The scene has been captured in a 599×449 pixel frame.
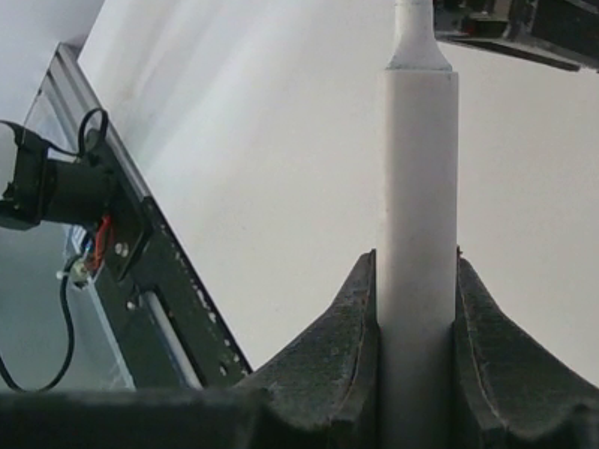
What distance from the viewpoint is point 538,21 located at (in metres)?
0.243

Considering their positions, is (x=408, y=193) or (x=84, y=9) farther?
(x=84, y=9)

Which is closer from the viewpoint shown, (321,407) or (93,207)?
(321,407)

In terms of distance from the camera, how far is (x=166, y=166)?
2.129 ft

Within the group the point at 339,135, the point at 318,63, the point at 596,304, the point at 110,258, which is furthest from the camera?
the point at 110,258

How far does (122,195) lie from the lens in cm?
69.3

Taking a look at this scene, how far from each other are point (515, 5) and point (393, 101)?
167mm

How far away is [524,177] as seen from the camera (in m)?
0.343

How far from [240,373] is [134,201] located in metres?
0.242

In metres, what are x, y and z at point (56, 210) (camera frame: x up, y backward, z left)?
(0.015, -0.677, 0.229)

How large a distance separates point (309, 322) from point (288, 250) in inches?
2.34

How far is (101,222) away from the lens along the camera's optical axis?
0.707 m

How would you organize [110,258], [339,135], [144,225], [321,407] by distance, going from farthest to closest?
[110,258] → [144,225] → [339,135] → [321,407]

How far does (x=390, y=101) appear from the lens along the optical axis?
93 mm

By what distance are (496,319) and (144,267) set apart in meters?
0.570

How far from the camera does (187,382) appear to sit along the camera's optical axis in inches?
22.03

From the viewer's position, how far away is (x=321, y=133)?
48.3 cm

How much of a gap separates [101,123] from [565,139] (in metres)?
0.563

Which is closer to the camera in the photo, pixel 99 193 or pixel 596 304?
pixel 596 304

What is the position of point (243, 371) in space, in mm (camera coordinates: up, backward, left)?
(-110, -507, 39)

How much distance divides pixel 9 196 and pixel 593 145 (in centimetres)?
50.6

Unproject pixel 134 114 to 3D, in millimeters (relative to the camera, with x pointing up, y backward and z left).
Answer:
(117, -723, 170)

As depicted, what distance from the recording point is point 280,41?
1.778ft
